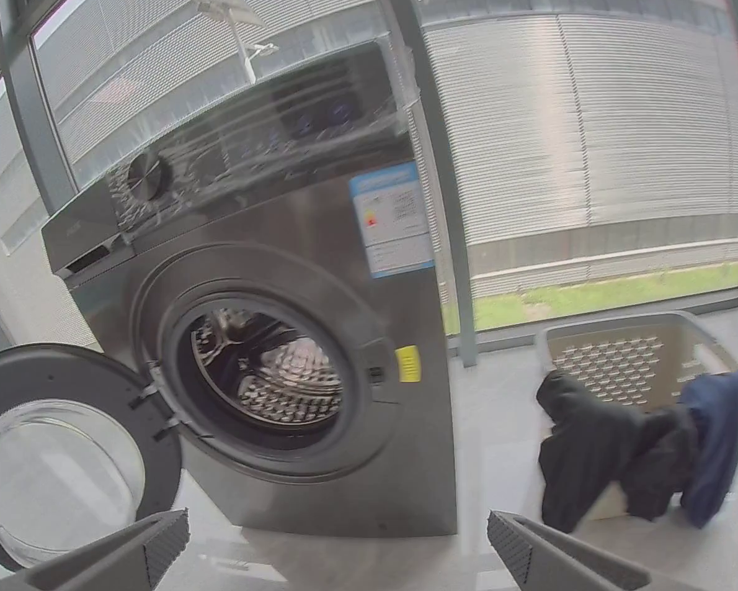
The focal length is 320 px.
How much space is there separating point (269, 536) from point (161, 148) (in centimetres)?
85.0

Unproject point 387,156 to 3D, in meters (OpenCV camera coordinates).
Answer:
(0.020, -0.137, 0.314)

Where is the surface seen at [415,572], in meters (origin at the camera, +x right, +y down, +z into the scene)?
(0.115, 0.562, 0.517)

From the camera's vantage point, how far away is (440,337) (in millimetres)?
390

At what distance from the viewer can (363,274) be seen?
1.200 feet

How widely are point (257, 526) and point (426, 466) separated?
511mm

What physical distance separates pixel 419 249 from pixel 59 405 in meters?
0.558

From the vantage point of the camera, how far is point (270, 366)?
628 mm

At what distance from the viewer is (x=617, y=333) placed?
1.997 ft

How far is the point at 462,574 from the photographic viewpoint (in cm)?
49.3

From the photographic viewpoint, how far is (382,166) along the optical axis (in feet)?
1.044

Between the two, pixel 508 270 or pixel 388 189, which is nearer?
pixel 388 189

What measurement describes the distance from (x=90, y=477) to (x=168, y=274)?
36.9 cm

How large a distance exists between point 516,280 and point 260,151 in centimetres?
109.5

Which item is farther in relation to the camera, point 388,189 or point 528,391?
point 528,391

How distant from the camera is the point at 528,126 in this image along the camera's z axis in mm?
980

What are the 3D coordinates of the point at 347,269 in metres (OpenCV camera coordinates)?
(-0.024, -0.030, 0.365)

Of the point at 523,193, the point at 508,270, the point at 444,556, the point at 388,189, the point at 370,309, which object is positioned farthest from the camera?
the point at 508,270

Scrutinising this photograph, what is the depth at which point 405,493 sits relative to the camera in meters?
0.518

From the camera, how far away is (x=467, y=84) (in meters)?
0.947

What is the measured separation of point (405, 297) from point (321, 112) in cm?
21.3

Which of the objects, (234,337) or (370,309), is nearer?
(370,309)

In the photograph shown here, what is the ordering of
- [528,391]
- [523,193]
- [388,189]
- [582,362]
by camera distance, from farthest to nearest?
[523,193]
[528,391]
[582,362]
[388,189]
